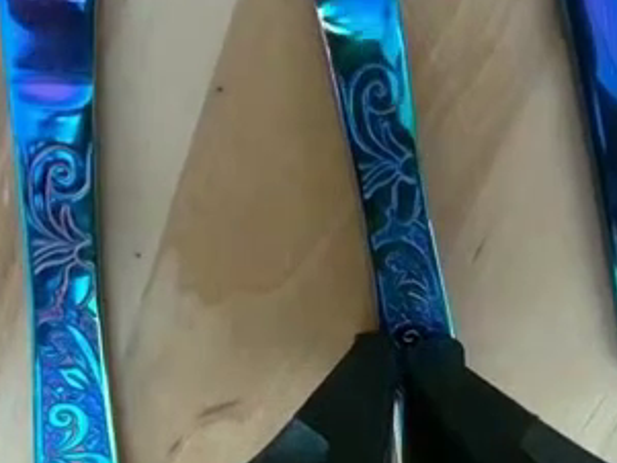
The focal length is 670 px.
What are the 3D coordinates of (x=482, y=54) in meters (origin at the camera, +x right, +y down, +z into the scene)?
(0.026, -0.026, 0.098)

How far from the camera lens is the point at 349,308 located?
0.11 meters

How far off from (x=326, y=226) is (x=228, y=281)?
0.70 inches

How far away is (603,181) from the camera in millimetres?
103

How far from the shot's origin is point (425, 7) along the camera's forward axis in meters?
0.10

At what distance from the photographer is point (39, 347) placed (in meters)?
0.10

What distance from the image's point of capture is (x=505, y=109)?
10.1cm

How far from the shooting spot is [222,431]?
11.3cm

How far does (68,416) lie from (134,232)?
0.104ft

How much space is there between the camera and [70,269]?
0.327 ft

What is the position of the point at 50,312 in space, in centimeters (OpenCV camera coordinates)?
(-3.9, 1.2, 10.1)

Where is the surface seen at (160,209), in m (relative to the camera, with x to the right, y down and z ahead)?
(-0.022, -0.003, 0.101)

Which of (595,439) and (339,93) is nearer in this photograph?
(339,93)

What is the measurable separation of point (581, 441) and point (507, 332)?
0.093 ft

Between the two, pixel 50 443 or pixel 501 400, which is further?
pixel 50 443

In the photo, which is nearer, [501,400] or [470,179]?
[501,400]

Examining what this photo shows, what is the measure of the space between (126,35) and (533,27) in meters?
0.06

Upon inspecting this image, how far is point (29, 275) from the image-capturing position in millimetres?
100

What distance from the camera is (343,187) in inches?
4.02

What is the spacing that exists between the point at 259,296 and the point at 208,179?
0.02 meters
